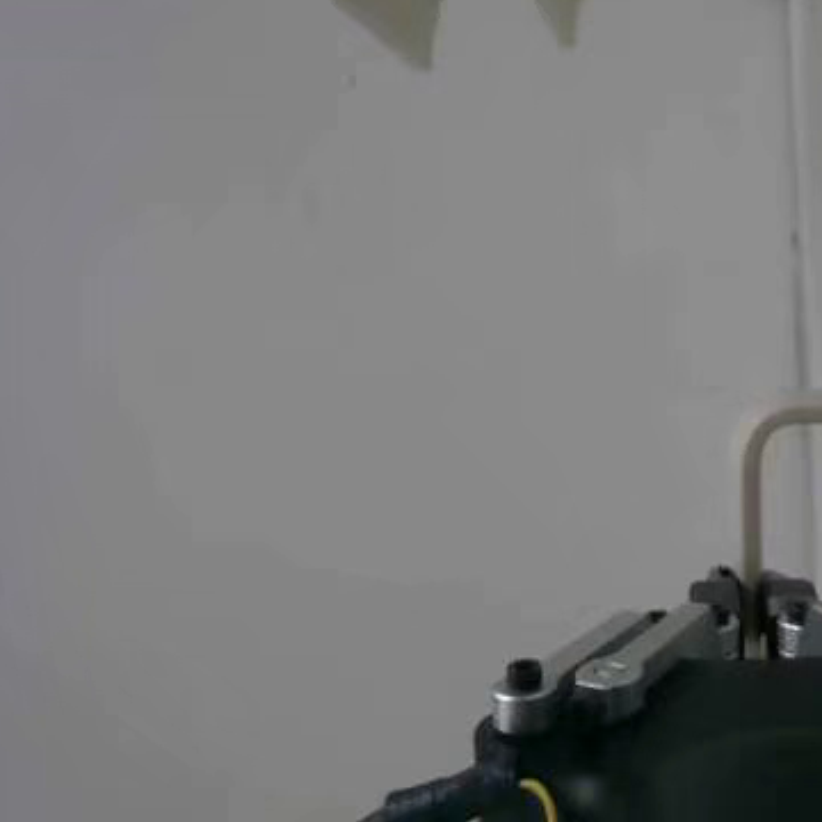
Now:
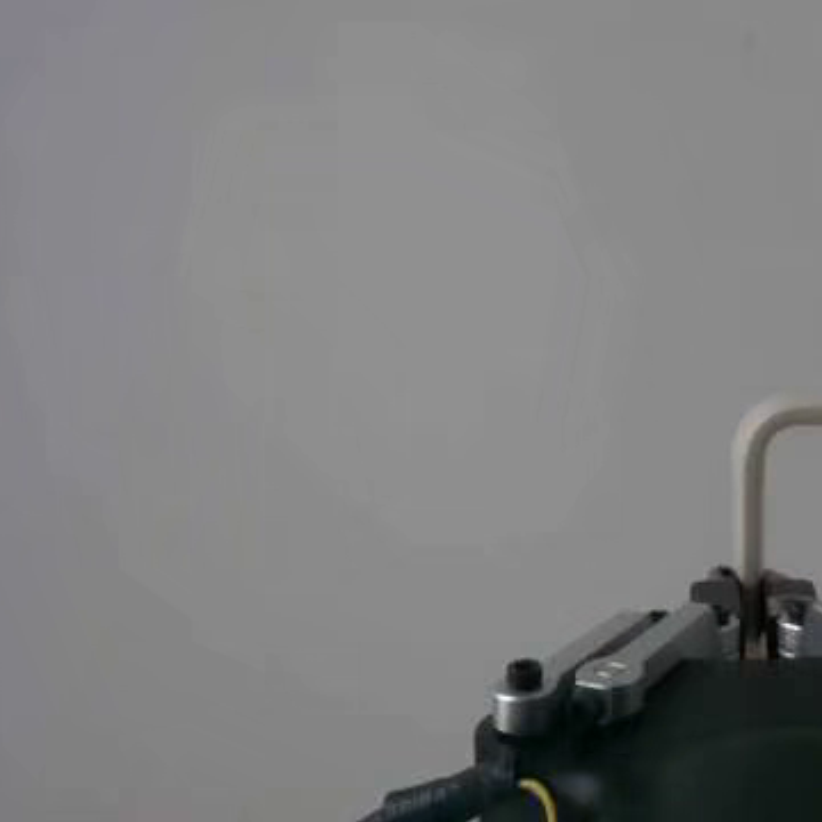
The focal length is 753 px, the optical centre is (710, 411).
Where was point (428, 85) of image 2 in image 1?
[27, 116]
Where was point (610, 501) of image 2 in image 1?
[240, 526]
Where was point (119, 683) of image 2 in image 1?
out of view
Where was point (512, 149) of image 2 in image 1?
[119, 177]
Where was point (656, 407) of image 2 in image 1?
[280, 426]
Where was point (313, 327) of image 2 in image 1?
out of view
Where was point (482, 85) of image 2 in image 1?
[85, 117]
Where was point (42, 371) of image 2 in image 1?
out of view
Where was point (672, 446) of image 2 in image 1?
[299, 466]
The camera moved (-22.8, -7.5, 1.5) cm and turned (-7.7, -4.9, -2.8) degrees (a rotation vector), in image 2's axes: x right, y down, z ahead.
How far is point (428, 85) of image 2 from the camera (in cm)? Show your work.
Match in image 1: (27, 116)
Lens distortion: small
With the camera's turn undone = (27, 116) rotated by (7.7, 4.9, 2.8) degrees = (115, -14)
Shift in x = 115 - 428 = -313 px
Pixels from centre = 115 - 710 = -595 px
Depth = (focal length × move right - pixels from centre × move ahead) / shift = (753 × (-22.8) - (-595) × 1.5) / (-313) = (-17168.4 - (-892.5)) / (-313) = -16275.9 / (-313) = 52.0 cm
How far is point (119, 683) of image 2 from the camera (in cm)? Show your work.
Match in image 1: out of view, so can't triangulate
Depth ≈ 61.5 cm
